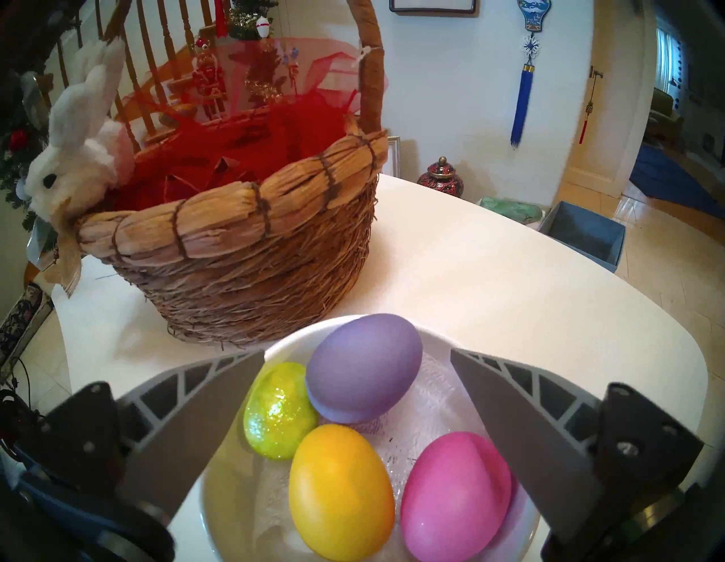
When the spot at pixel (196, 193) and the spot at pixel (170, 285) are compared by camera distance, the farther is the spot at pixel (196, 193).
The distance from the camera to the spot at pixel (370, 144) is 16.7 centimeters.
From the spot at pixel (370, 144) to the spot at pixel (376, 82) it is 3.9 centimeters.
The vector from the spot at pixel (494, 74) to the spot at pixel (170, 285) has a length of 138.8 centimeters.
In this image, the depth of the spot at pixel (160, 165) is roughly 22.7 centimeters.
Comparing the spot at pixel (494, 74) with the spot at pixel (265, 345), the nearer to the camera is the spot at pixel (265, 345).
